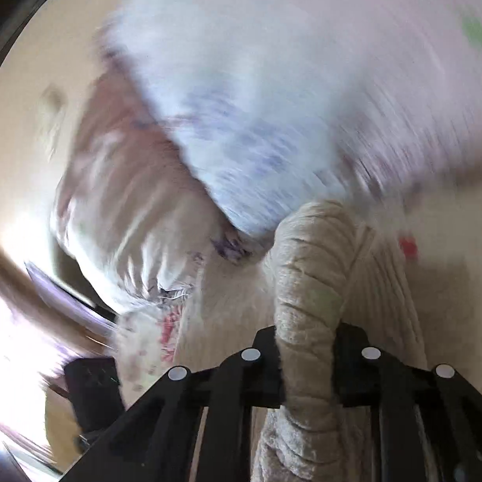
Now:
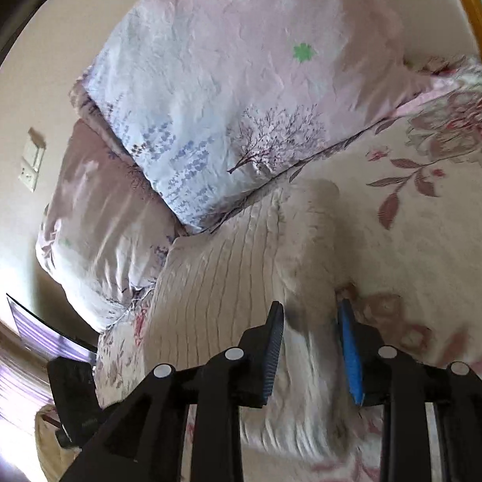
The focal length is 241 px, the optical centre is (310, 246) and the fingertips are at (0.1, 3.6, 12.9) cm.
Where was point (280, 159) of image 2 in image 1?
[399, 175]
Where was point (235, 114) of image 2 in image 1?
[351, 94]
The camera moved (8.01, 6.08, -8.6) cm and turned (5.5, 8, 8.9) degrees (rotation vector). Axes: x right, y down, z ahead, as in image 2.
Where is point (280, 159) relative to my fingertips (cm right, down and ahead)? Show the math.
Match in image 1: (399, 175)
Lens distortion: too large to triangulate
Depth by eye ≈ 29.4 cm
Right of the camera ≈ -4.0 cm
Down from the camera ≈ -11.3 cm
From the fingertips = (right, down, depth) − fingertips = (-4.0, -11.3, 29.4) − (0.1, 3.6, 12.9) = (-4.1, -14.9, 16.5) cm
If I closed now, would that point be between the fingertips? no
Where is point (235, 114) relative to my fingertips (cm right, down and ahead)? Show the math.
Match in image 1: (351, 94)
Lens distortion: too large to triangulate
Depth by eye ≈ 24.1 cm
Right of the camera ≈ -8.8 cm
Down from the camera ≈ -15.5 cm
From the fingertips = (right, down, depth) − fingertips = (-8.8, -15.5, 24.1) − (0.1, 3.6, 12.9) = (-8.9, -19.1, 11.2) cm
If I closed now, would that point be between the fingertips? no
